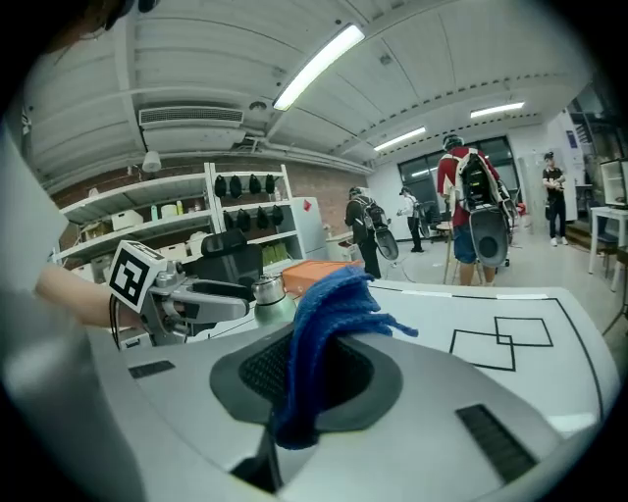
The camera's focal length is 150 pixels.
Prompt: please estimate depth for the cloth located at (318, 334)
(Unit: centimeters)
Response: Approximately 7.6 cm.

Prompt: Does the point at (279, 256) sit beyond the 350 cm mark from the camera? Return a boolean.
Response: False

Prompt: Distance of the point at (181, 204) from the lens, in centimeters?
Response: I'd say 134.4 cm.

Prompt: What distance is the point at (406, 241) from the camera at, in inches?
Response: It's about 170.9 in away.

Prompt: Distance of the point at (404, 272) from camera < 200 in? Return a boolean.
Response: True

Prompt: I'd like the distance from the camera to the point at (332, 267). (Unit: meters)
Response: The depth is 0.467 m.

